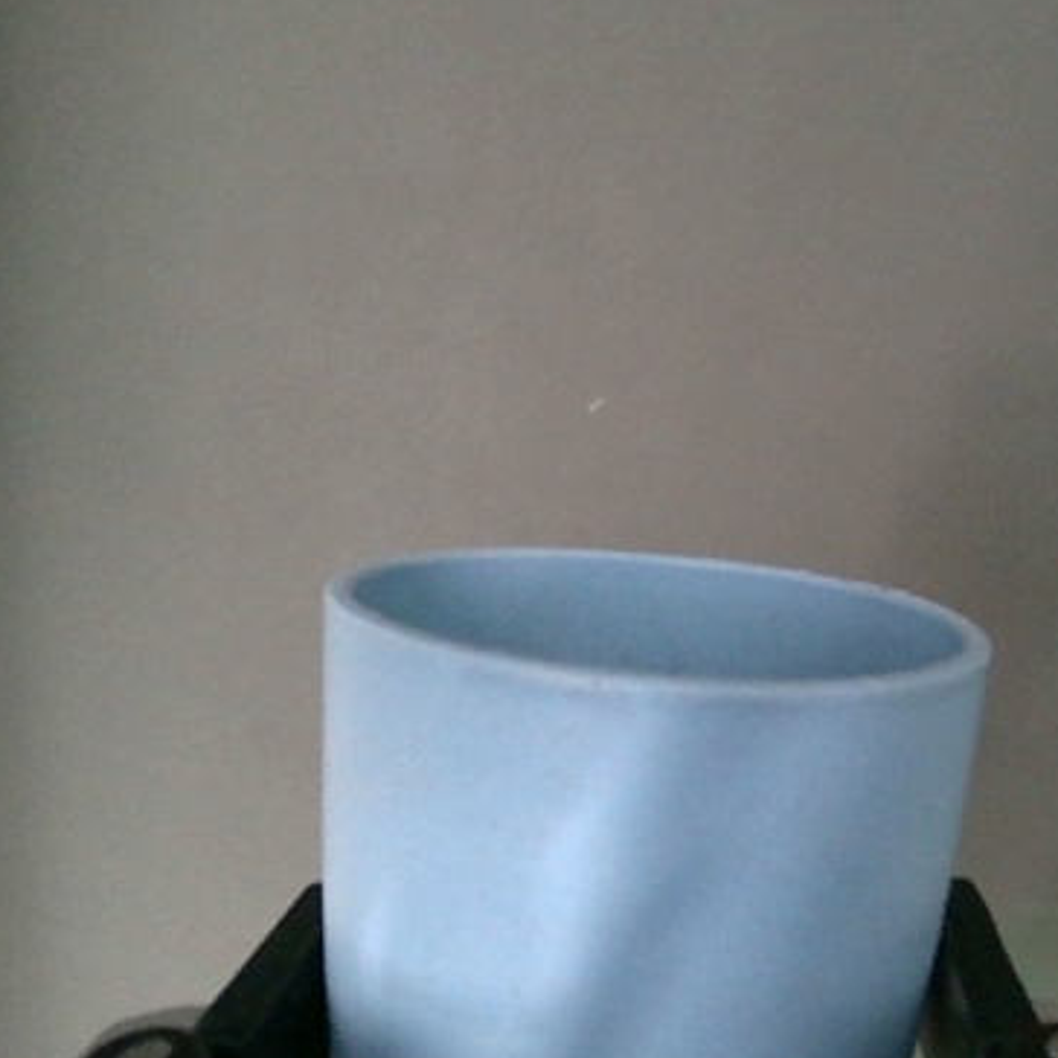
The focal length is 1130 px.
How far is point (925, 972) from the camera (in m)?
0.13
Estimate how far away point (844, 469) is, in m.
0.56
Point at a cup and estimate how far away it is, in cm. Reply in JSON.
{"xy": [640, 794], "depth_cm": 10.2}
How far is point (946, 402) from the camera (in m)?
0.53
